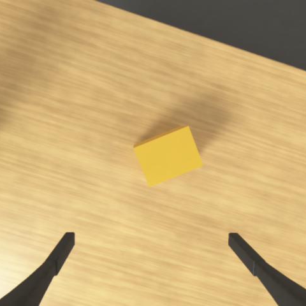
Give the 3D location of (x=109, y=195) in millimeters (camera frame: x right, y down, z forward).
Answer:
(-65, 64, 363)

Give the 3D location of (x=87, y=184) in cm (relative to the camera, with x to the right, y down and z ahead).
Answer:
(-9.8, 4.7, 35.8)

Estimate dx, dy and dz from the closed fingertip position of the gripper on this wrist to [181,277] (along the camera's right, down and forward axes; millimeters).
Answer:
(46, 138, 222)

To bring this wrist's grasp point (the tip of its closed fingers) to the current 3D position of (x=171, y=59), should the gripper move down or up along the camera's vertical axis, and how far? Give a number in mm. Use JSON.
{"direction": "up", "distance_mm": 189}

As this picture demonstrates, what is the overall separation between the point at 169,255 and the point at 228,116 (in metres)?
0.228

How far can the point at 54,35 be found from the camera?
33.2 cm

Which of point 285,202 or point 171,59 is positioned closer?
point 171,59

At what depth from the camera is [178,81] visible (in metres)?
0.350

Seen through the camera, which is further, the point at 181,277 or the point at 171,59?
the point at 181,277

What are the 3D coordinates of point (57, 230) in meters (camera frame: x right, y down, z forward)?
(-0.145, 0.118, 0.363)

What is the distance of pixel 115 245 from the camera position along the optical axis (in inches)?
14.64

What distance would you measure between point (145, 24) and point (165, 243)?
12.62 inches

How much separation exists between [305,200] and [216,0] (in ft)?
2.465

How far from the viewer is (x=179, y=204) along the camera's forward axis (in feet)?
1.217

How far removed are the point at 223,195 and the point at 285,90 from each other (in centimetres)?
17.6

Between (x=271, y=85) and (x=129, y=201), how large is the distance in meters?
0.267

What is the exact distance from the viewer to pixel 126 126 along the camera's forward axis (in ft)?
1.156

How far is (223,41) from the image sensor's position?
1.139 metres

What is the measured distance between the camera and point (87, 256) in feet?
1.218

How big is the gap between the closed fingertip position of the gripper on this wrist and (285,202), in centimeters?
29.8

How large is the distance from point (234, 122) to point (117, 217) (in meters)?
0.223

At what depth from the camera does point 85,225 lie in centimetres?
36.5

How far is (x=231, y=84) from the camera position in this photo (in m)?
0.356
